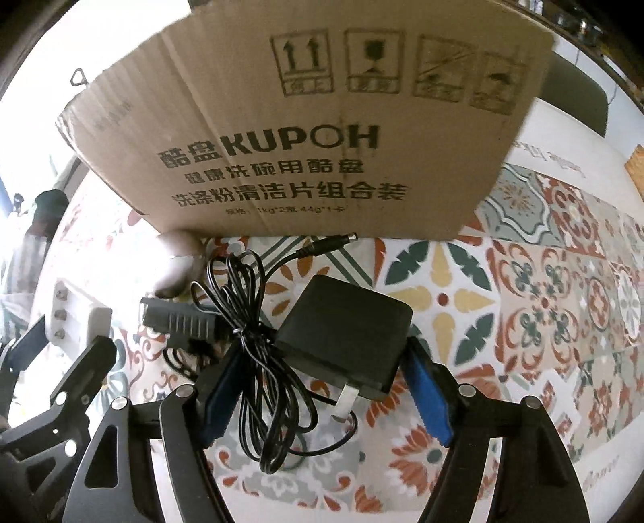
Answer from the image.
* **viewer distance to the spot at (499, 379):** 12 centimetres.
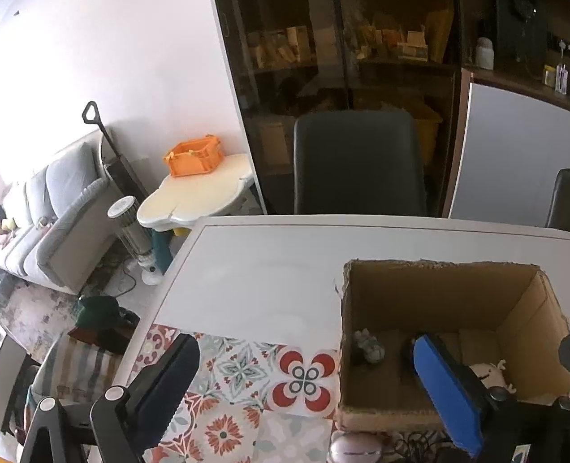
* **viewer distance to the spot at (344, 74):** 89 centimetres.
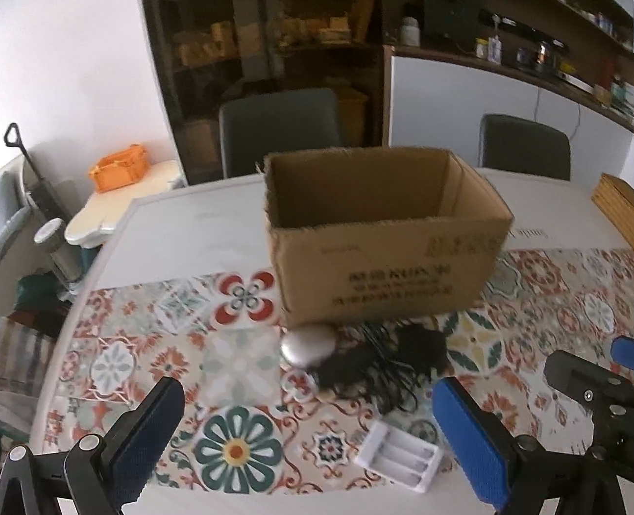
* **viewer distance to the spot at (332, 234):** 24 centimetres.
